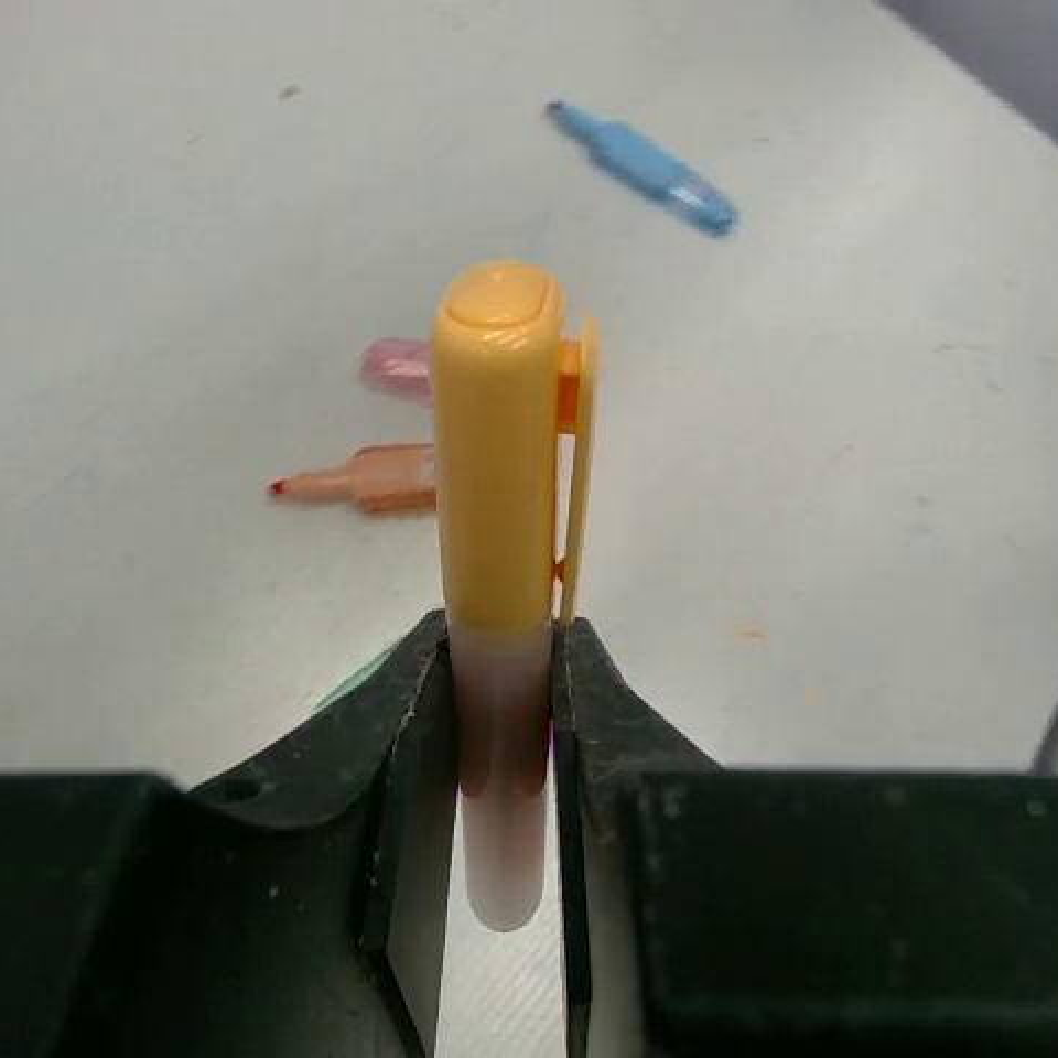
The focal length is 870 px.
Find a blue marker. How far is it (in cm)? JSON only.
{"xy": [624, 153], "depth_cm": 45.5}
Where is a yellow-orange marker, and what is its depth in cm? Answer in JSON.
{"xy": [510, 384], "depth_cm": 9.0}
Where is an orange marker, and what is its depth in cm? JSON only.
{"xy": [389, 474], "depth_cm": 35.0}
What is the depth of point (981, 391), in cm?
47.8
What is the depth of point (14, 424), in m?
0.329
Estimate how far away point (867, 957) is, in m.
0.030
